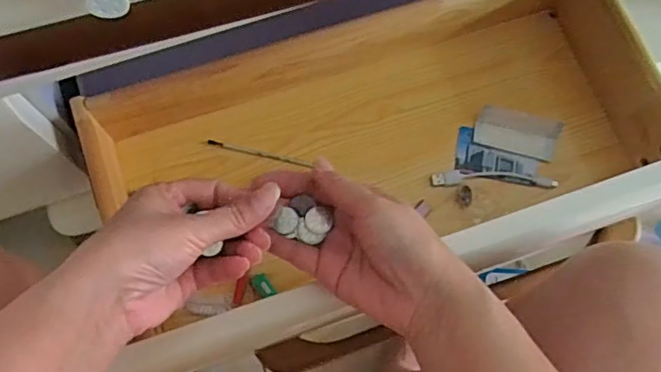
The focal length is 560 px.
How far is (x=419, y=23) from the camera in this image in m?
0.576

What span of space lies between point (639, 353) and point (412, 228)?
140mm

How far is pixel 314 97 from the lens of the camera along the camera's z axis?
0.607 meters

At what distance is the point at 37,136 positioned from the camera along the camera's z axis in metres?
0.475

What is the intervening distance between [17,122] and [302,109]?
0.278m

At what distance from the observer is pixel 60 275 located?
275mm

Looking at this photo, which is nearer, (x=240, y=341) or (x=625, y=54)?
(x=240, y=341)

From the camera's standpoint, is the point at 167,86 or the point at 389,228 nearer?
the point at 389,228

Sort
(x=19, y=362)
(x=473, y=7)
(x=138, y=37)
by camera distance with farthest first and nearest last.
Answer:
1. (x=473, y=7)
2. (x=138, y=37)
3. (x=19, y=362)

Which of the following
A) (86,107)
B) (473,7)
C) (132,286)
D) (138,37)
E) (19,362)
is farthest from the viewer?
(473,7)

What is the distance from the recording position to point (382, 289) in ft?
1.123

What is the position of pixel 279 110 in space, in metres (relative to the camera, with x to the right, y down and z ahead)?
(-0.056, -0.082, 0.609)

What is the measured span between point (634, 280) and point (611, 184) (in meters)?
0.108

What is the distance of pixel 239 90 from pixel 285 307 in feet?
0.849

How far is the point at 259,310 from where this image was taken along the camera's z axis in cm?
40.0

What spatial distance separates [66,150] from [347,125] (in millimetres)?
287

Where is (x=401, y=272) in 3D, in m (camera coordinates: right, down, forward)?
(0.041, 0.050, 0.324)

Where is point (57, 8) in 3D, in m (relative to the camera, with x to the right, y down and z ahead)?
(-0.170, -0.110, 0.344)

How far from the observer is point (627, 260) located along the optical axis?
13.48 inches

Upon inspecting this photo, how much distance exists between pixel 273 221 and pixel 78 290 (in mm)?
138

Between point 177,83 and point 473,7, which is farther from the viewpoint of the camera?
point 473,7

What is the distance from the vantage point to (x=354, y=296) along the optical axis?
0.353 meters

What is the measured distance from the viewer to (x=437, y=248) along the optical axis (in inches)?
12.72
